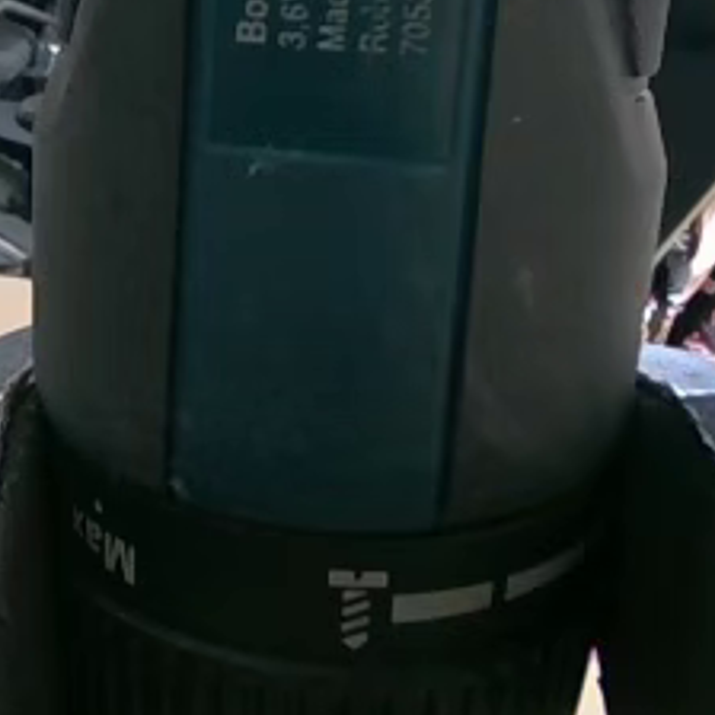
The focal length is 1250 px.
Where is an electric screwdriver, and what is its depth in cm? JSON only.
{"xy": [349, 173], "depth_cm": 6.4}
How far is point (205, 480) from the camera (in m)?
0.070
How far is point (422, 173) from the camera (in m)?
0.064
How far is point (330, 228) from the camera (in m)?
0.065
